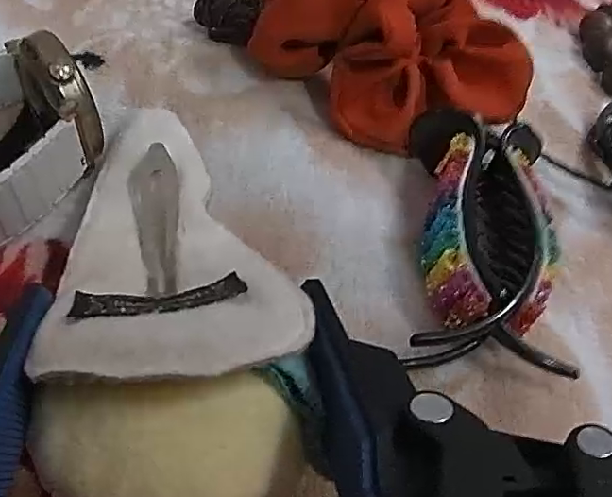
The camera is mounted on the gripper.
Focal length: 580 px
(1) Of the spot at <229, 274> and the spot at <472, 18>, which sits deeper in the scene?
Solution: For the spot at <229, 274> versus the spot at <472, 18>, the deeper object is the spot at <472, 18>.
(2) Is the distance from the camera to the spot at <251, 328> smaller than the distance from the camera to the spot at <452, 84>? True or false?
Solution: True
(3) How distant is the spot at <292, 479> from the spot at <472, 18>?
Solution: The estimated distance from the spot at <292, 479> to the spot at <472, 18> is 16.3 cm.
